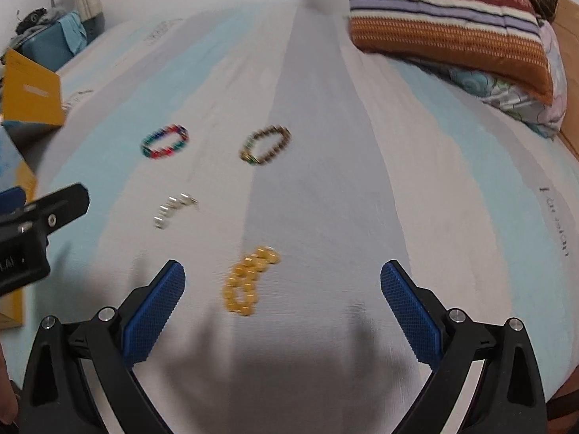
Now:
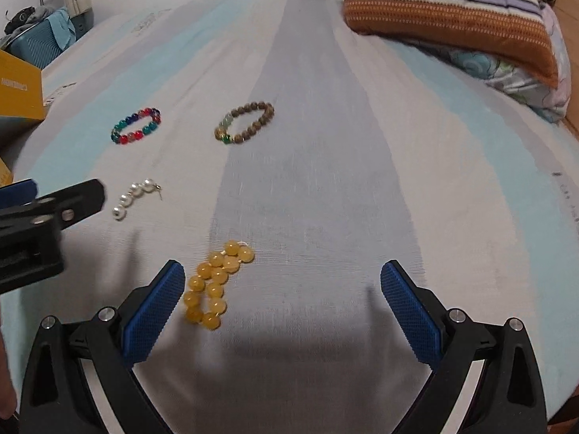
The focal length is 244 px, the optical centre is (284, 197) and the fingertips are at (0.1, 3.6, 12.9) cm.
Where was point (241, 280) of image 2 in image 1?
[268, 278]
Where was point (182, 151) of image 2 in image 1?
[212, 169]
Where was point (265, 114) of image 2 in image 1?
[283, 138]
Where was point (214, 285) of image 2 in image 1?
[248, 281]
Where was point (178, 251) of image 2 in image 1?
[216, 256]
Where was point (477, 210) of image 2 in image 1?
[462, 225]
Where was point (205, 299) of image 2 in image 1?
[241, 292]
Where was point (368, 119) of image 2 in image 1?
[370, 142]
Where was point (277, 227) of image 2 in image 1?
[297, 236]
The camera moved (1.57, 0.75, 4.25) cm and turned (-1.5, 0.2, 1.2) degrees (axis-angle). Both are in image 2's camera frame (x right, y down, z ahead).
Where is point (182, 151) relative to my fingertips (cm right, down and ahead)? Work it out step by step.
In image 1: (212, 169)
Lens distortion: too large to triangulate
Estimated depth ~ 21.1 cm
Right of the camera ~ -9.6 cm
Down from the camera ~ -4.2 cm
From the fingertips = (right, down, depth) - fingertips = (-9.6, -4.2, 21.1) - (0.1, 3.6, 12.9) = (-9.7, -7.8, 8.2) cm
Between the fingers? no
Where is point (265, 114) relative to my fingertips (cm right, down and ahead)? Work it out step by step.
In image 1: (283, 138)
Lens distortion: too large to triangulate
Estimated depth ~ 23.7 cm
Right of the camera ~ -1.9 cm
Down from the camera ~ -8.4 cm
From the fingertips = (right, down, depth) - fingertips = (-1.9, -8.4, 23.7) - (0.1, 3.6, 12.9) = (-2.0, -12.0, 10.8) cm
Between the fingers? no
